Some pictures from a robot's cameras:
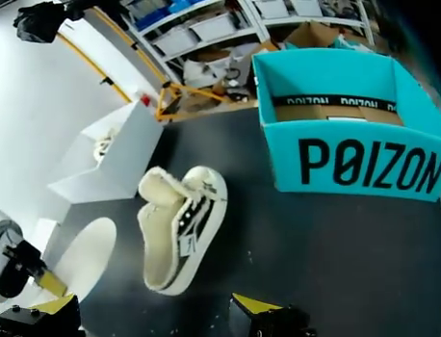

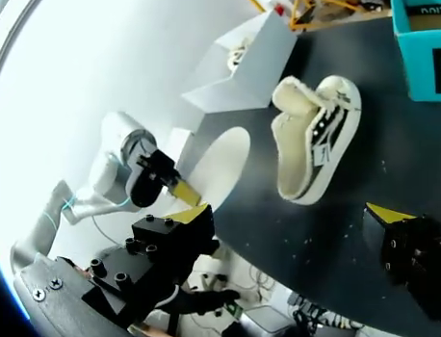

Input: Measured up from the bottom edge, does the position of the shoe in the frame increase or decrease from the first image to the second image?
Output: Increase.
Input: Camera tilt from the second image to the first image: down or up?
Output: Up.
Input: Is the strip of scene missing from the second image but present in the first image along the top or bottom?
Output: Top.
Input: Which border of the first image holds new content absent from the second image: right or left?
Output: Right.
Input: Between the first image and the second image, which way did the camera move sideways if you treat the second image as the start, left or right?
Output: Right.
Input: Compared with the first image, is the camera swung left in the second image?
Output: Yes.
